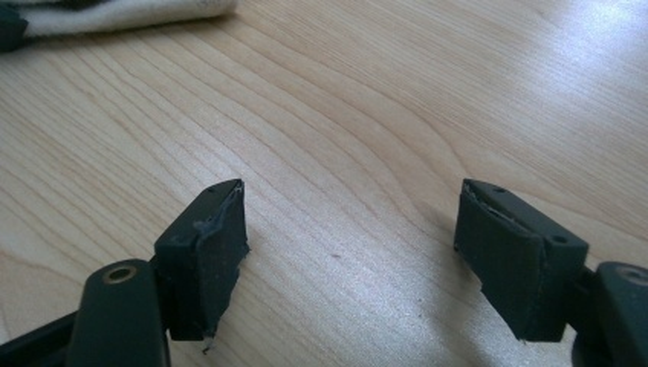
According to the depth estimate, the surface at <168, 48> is 15.2 cm from the camera.
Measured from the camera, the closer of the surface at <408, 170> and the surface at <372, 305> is the surface at <372, 305>.
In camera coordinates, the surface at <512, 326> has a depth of 7.0 cm.
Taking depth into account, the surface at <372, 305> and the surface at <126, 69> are 14.1 cm apart.
